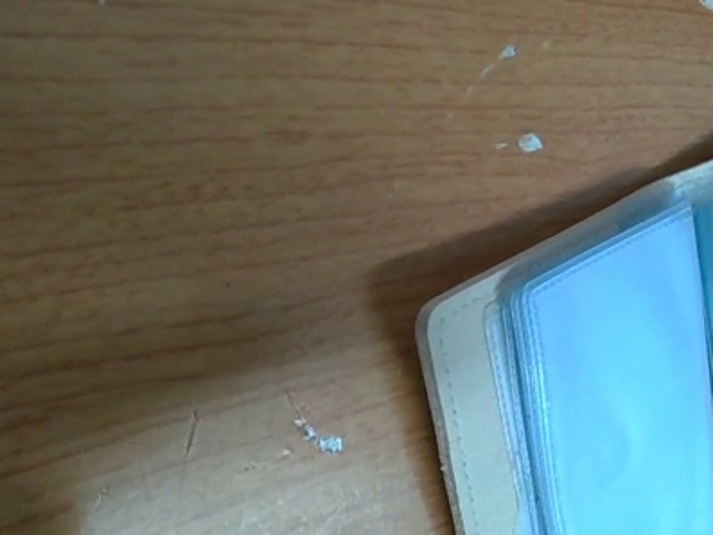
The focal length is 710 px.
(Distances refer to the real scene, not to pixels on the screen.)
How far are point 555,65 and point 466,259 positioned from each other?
4.5cm

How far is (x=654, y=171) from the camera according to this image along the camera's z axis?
167 millimetres

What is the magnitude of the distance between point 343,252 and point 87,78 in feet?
0.158

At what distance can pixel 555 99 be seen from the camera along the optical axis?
14.8 cm

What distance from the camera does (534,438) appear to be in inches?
5.39

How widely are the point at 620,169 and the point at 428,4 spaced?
0.062 m

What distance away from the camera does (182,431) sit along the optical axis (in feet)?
0.365

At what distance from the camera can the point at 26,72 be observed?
97 mm

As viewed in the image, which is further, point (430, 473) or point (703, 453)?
point (703, 453)

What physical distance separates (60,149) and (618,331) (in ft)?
0.357

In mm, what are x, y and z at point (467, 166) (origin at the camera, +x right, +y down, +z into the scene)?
(22, -19, 137)

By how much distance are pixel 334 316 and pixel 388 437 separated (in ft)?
0.088

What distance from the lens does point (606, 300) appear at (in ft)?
0.459

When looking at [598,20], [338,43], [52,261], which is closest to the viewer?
[52,261]

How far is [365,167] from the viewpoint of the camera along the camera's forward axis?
4.94 inches

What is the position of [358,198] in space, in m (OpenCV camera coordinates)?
(0.000, -0.012, 0.125)

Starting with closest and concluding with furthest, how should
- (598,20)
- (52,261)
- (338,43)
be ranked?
(52,261) < (338,43) < (598,20)

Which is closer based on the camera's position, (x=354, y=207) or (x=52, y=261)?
(x=52, y=261)

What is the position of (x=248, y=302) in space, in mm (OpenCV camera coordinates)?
(-18, 6, 116)

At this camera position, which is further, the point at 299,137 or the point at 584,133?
the point at 584,133

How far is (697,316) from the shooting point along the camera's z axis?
159 millimetres

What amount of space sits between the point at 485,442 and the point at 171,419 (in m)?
0.060

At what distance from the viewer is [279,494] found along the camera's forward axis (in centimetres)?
12.1
